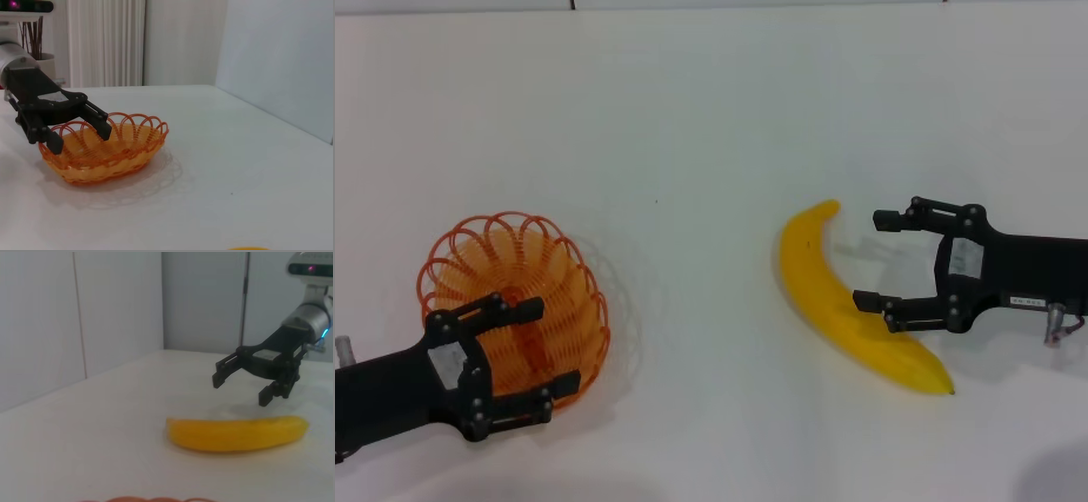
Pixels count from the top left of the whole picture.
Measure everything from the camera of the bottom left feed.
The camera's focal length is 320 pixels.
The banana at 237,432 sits 15.0 inches from the camera.
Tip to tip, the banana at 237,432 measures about 7.1 inches.
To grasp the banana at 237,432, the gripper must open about 1.5 inches.
